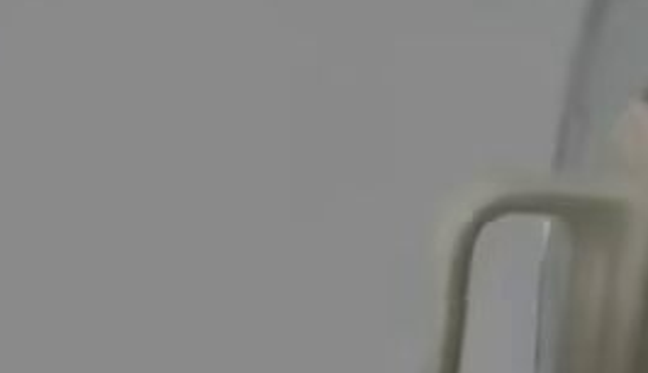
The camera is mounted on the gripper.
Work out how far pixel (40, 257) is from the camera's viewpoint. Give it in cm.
58.5 centimetres
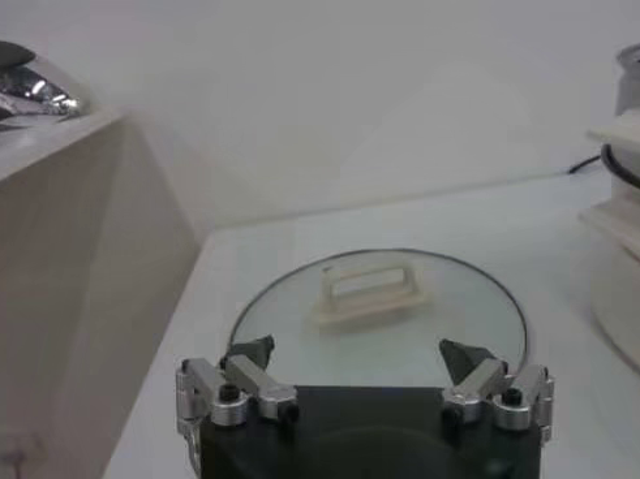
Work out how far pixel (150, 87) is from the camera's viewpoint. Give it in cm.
59.6 centimetres
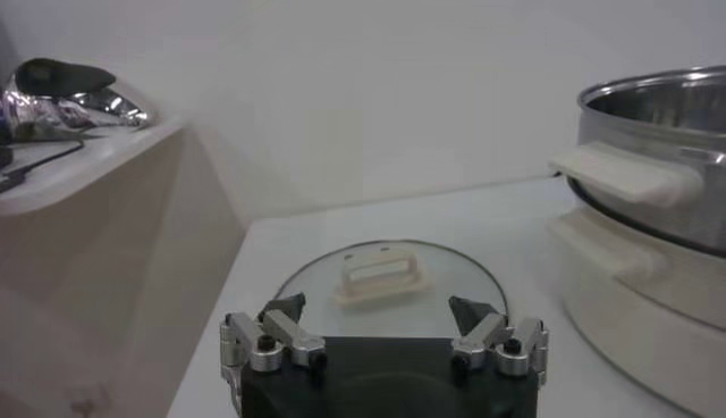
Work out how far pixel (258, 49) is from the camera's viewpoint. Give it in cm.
58.8 centimetres
